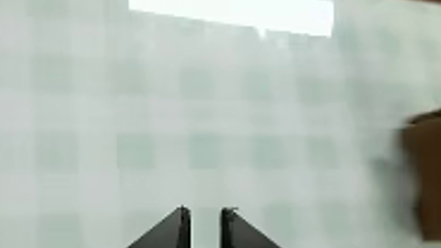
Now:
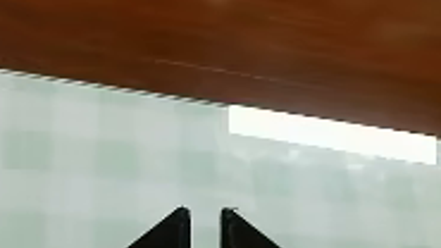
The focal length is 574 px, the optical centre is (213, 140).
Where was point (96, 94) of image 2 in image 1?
out of view
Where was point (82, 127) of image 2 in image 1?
out of view
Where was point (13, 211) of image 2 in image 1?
out of view
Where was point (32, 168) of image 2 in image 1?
out of view
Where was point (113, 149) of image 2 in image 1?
out of view
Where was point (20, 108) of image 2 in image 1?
out of view
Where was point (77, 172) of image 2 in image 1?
out of view
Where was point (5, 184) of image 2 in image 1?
out of view
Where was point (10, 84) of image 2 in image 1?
out of view
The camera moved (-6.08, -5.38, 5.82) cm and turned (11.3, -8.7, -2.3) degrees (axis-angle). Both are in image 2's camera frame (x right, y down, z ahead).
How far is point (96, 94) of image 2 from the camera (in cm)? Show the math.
Same point in image 1: out of view, so can't triangulate
Depth by eye ≈ 54.7 cm
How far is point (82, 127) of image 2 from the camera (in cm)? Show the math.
Same point in image 1: out of view, so can't triangulate
Depth by eye ≈ 52.5 cm
